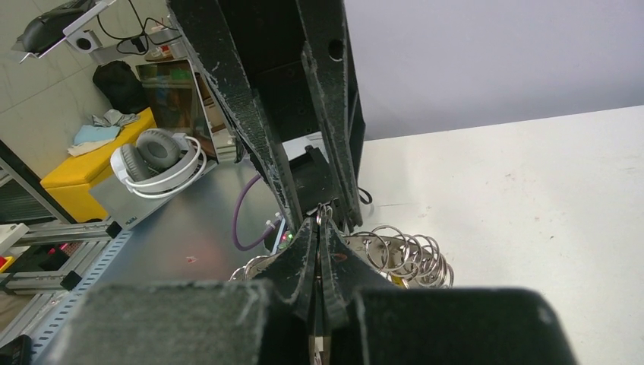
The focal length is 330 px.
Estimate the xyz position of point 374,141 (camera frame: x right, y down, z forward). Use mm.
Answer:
(112, -93, 703)

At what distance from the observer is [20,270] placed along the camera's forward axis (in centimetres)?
66.1

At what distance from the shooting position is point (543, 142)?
1.863 ft

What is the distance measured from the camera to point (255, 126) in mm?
147

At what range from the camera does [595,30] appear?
59.4 centimetres

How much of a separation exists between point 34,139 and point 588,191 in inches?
111.06

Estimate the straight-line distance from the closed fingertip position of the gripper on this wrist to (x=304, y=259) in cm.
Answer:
5.6

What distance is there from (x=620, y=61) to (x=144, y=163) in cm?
101.6

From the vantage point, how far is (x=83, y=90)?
2453mm

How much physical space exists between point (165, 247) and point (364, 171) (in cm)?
39.9

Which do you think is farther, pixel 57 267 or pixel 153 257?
pixel 57 267

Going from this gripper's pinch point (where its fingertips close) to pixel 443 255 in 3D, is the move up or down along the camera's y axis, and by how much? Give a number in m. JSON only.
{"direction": "down", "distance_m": 0.076}

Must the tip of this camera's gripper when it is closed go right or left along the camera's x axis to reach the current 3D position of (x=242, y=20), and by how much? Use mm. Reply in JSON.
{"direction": "left", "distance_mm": 33}

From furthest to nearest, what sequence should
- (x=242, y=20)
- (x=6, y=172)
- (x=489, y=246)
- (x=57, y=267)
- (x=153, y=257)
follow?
(x=6, y=172) > (x=57, y=267) > (x=153, y=257) > (x=489, y=246) > (x=242, y=20)

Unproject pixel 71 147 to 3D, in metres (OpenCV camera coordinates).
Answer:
(-1.812, -0.275, 2.344)

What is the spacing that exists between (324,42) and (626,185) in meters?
0.532

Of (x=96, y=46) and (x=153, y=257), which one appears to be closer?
(x=153, y=257)

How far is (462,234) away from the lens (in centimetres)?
46.1

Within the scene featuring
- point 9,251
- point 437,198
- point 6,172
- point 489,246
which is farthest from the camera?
point 6,172

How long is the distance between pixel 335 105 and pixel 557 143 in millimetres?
571

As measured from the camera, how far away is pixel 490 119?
0.737 metres

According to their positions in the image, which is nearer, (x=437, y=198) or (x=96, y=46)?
(x=437, y=198)

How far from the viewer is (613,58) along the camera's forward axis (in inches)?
24.41

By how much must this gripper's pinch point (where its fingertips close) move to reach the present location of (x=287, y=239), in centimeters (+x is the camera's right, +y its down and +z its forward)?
(-5.7, 7.2, 39.3)

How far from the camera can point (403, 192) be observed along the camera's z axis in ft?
1.833

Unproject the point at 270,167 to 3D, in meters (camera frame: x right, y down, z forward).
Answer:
(-0.024, -0.008, 0.151)

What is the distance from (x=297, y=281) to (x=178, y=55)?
29.68 inches
